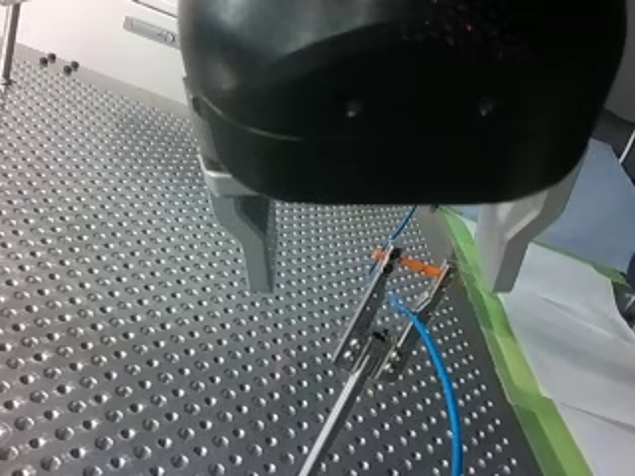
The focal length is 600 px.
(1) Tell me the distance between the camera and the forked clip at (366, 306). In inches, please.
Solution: 9.9
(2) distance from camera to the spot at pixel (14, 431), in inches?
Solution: 11.8
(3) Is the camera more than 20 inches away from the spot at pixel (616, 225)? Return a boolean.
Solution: true
